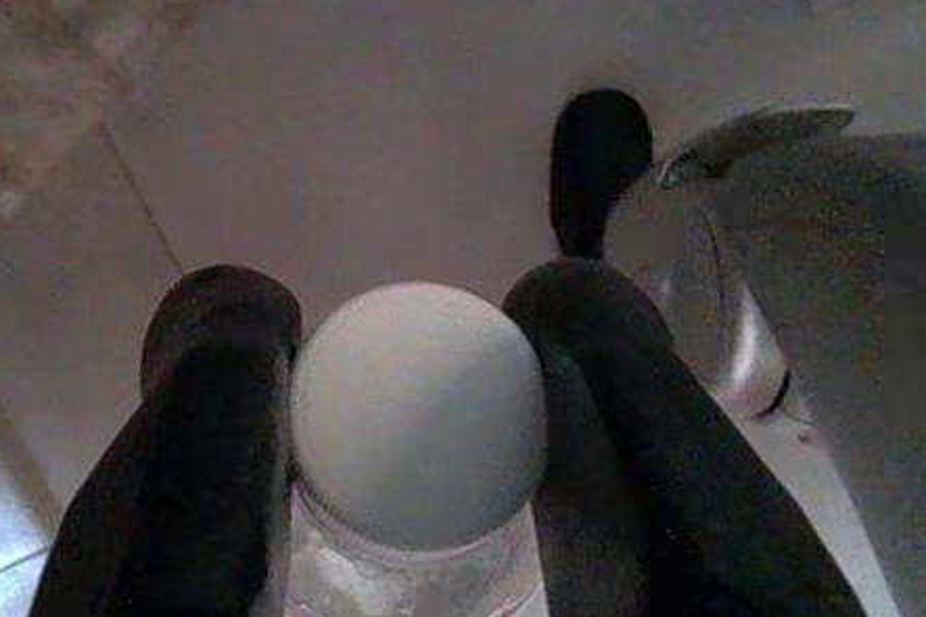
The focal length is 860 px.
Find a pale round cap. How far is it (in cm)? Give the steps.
Pixel: (417, 383)
Edge pixels: (419, 283), (419, 549)
Span in pixels = 549 - 283 = 266 px
Actual span ~ 2.5 cm
Depth = focal length * actual span / span in pixels = 860 * 2.5 / 266 = 8.1 cm
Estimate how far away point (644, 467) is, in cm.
6.6
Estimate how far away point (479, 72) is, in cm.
62.3
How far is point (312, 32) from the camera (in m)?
0.635
